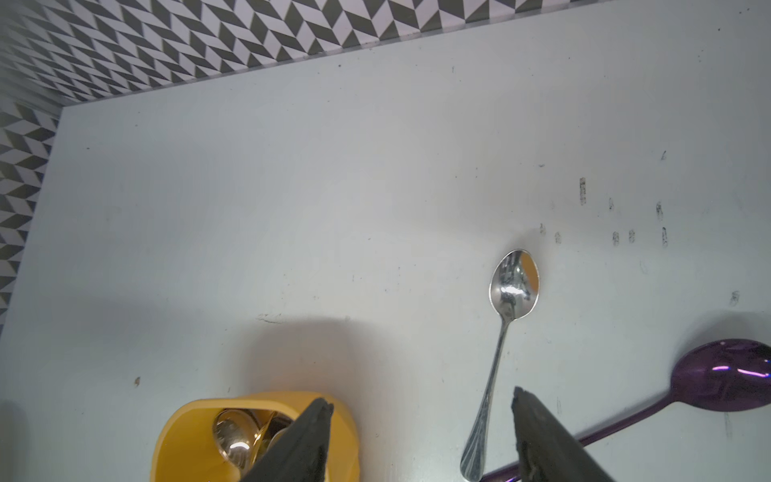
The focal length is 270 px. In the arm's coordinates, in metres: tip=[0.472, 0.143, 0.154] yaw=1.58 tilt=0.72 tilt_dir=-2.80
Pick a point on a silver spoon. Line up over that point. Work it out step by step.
Silver spoon: at (515, 288)
Spot straight below the gripper: (451, 350)
Offset right in the image ≈ 0.051 m
Offset up in the image ≈ 0.048 m
Image right, in the arm's axes = (cos(yaw), sin(yaw)) = (cos(1.58), sin(1.58)) = (-0.009, 1.000)
Image up, in the arm's axes = (-sin(yaw), cos(yaw)) = (-1.000, -0.009)
Move = offset right * image right + offset up * image up = 0.051 * (-0.009, 1.000) + 0.048 * (-1.000, -0.009) = (-0.048, 0.051) m
Goal = tip + move = (0.472, 0.143) + (-0.048, 0.051) = (0.424, 0.194) m
Distance to move = sqrt((-0.048)^2 + 0.051^2) = 0.070 m
Lined up to begin with (within 0.02 m)? 0.070 >= 0.02, so no
